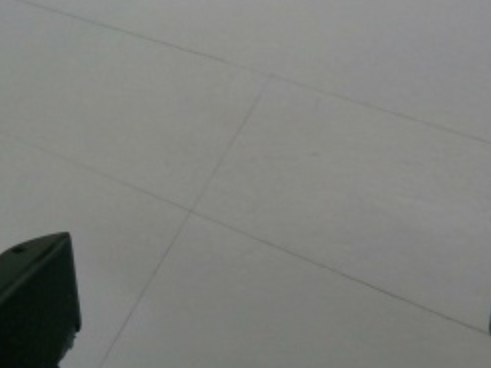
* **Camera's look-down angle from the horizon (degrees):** 59 degrees
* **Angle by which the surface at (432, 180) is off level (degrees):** 0 degrees
